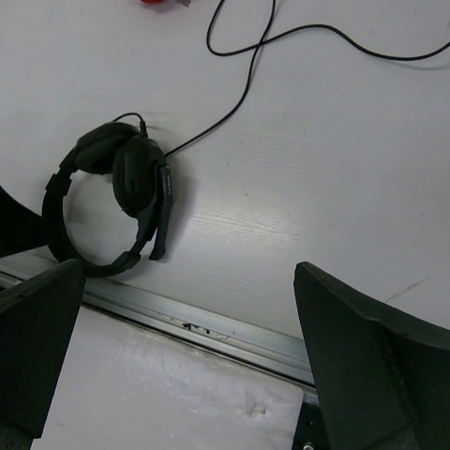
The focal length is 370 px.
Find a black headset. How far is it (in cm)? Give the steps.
Pixel: (116, 149)
Edge pixels: (84, 136), (130, 267)
Apparent span = sqrt((130 - 84)**2 + (267 - 136)**2) = 139 px
True span ~ 16.2 cm
Depth = focal length * true span / apparent span = 370 * 16.2 / 139 = 43.1 cm
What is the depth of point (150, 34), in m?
0.51
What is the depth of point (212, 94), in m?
0.45
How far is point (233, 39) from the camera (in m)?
0.45
